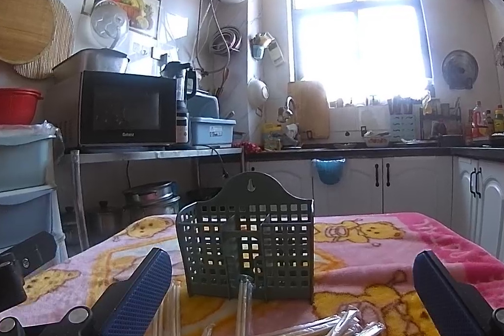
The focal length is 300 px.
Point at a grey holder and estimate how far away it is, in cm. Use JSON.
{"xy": [242, 216], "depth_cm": 42.6}
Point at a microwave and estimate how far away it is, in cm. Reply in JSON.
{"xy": [97, 109], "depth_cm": 83.7}
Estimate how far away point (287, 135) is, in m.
2.101
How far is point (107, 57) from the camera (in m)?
0.874
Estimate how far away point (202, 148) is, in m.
1.507
